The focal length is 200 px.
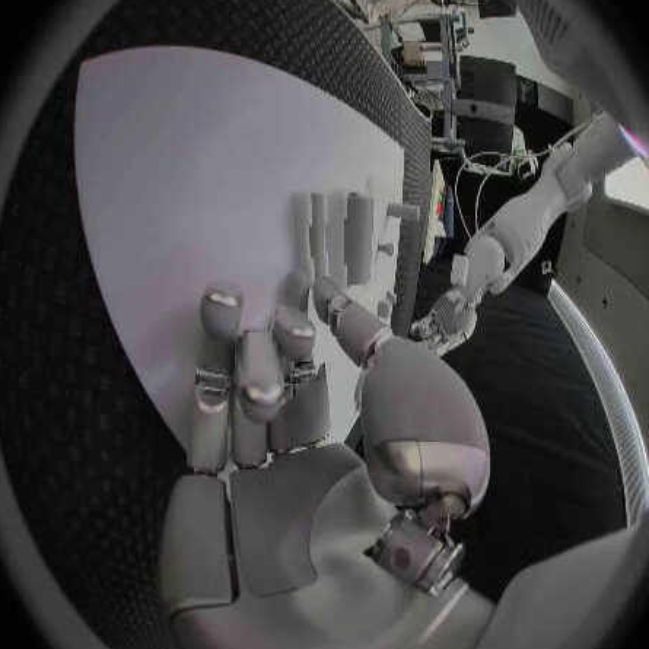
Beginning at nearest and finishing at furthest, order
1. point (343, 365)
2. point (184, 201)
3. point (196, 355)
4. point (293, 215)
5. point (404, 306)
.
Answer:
point (184, 201)
point (196, 355)
point (293, 215)
point (343, 365)
point (404, 306)

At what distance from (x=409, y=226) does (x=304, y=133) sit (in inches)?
13.67

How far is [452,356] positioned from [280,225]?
1426 millimetres

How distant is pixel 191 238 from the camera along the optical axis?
7.5cm

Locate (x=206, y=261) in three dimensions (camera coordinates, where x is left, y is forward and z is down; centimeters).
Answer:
(5.7, 8.4, -2.5)

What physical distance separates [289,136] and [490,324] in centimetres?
192.8

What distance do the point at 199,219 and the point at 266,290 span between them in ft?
0.18

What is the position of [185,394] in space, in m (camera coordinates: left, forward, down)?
(0.075, 0.087, 0.030)

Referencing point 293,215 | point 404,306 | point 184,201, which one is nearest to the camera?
point 184,201

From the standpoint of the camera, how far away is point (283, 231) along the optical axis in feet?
0.39

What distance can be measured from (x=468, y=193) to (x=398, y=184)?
2.19m

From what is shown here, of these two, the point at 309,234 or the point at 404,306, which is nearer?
the point at 309,234

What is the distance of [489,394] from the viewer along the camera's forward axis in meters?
0.89

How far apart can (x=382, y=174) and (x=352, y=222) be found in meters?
0.13

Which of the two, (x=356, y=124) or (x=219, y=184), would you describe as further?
(x=356, y=124)

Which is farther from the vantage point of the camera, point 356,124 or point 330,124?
point 356,124

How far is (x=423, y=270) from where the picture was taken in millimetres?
1812

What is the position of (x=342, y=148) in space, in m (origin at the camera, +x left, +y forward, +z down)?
(-0.014, 0.143, -0.122)

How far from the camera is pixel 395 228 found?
0.993 feet

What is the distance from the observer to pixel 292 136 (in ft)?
0.34

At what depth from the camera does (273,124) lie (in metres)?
0.09

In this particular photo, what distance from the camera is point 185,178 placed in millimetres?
65

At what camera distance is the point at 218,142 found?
70 mm
